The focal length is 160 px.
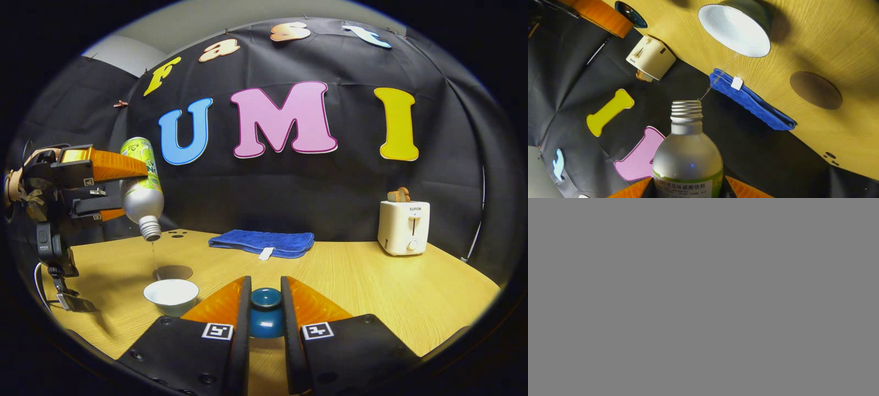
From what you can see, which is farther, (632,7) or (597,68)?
(597,68)

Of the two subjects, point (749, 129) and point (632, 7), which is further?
point (749, 129)

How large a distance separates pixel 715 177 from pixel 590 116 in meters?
0.788

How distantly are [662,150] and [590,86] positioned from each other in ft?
2.434

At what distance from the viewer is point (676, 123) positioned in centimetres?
11.3

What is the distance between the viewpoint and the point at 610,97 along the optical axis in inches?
26.39

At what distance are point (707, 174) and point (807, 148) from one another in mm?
576

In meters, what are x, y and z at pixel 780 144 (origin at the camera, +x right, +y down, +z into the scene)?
(0.296, 0.183, 0.504)

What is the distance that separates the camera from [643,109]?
691 mm

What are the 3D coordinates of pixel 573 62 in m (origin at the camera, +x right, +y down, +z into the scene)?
(-0.614, -0.216, 0.522)

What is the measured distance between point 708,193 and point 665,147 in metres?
0.055

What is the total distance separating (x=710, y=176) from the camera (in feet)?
0.330

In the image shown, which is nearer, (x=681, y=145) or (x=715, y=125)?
(x=681, y=145)

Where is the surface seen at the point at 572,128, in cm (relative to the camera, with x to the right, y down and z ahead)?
(-71.3, 17.2, 59.8)

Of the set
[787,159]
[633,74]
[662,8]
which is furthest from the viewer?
[633,74]

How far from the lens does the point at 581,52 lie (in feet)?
1.724

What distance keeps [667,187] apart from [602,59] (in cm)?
75.7

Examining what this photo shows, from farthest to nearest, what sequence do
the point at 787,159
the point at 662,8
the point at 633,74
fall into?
the point at 633,74 → the point at 787,159 → the point at 662,8

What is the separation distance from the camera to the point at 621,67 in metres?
0.670

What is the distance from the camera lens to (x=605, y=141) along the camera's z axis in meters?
0.658

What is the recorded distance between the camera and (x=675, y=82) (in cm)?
70.5

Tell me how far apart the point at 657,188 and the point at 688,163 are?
44 millimetres

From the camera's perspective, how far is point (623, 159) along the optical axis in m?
0.601
